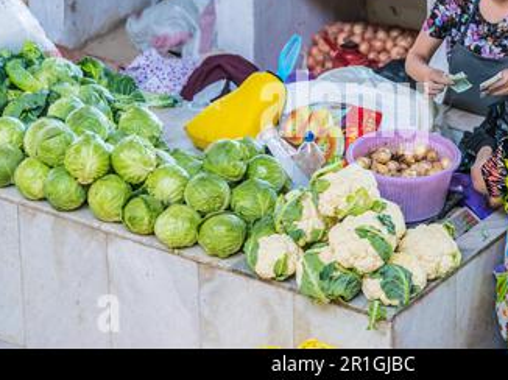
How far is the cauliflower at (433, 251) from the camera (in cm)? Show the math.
Edge pixels: (408, 228), (453, 270)
Real size ~ 21.9 cm
Apparent size = sqrt((453 - 408)**2 + (270 - 228)**2) = 62 px
Focal length ~ 2700 px
Distance from the camera = focal length * real size / apparent size = 2700 * 21.9 / 62 = 953.7 cm
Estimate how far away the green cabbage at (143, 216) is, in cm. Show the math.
Edge pixels: (149, 195), (132, 232)
Real size ~ 15.4 cm
Apparent size = sqrt((149 - 132)**2 + (232 - 195)**2) = 41 px
Distance from the camera = focal length * real size / apparent size = 2700 * 15.4 / 41 = 1014.1 cm
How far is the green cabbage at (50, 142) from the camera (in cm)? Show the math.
Edge pixels: (27, 130), (67, 150)
Real size ~ 17.4 cm
Apparent size = sqrt((67 - 27)**2 + (150 - 130)**2) = 45 px
Distance from the camera = focal length * real size / apparent size = 2700 * 17.4 / 45 = 1044.0 cm
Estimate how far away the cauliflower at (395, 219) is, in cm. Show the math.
Edge pixels: (375, 201), (403, 236)
Real size ~ 16.0 cm
Apparent size = sqrt((403 - 375)**2 + (236 - 201)**2) = 45 px
Distance from the camera = focal length * real size / apparent size = 2700 * 16.0 / 45 = 960.0 cm
